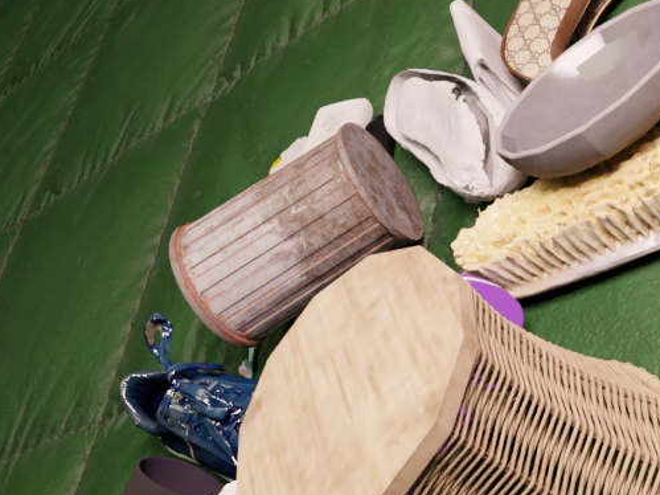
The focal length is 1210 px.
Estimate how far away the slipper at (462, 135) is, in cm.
106.3
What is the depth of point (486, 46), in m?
1.080
